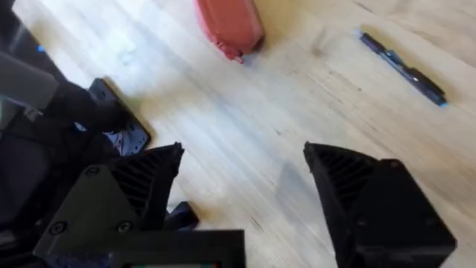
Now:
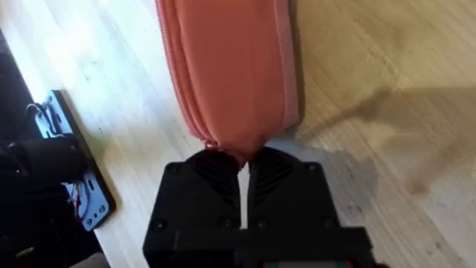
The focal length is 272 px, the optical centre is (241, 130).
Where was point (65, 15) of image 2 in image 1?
[107, 29]
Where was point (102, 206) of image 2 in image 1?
[142, 138]
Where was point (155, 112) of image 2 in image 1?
[176, 66]
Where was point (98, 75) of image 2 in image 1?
[134, 58]
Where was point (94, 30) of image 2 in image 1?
[130, 32]
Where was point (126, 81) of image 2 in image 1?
[155, 55]
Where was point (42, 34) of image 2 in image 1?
[87, 46]
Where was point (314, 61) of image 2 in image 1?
[261, 12]
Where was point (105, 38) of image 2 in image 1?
[139, 35]
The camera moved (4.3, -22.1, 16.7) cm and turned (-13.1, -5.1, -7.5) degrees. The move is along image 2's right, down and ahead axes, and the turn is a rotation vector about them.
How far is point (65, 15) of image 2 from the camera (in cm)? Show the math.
Same point in image 1: (107, 29)
Lens distortion: small
Without the rotation = (107, 29) rotated by (13.1, 5.1, 7.5) degrees = (141, -61)
Disparity in x = 141 − 65 = 76 px
Pixels from centre = 141 − 241 = -100 px
Depth = (focal length × move right − pixels from centre × move ahead) / disparity = (272 × 4.3 − (-100) × 16.7) / 76 = (1169.6 − (-1670)) / 76 = 2839.6 / 76 = 37.4 cm
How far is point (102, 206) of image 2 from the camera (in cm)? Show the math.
Same point in image 1: (142, 138)
Lens distortion: small
Without the rotation = (142, 138) rotated by (13.1, 5.1, 7.5) degrees = (170, 64)
Disparity in y = 64 − 206 = -142 px
Pixels from centre = 64 − 130 = -66 px
Depth = (focal length × move down − pixels from centre × move ahead) / disparity = (272 × (-22.1) − (-66) × 16.7) / (-142) = (-6011.2 − (-1102.2)) / (-142) = -4909 / (-142) = 34.6 cm
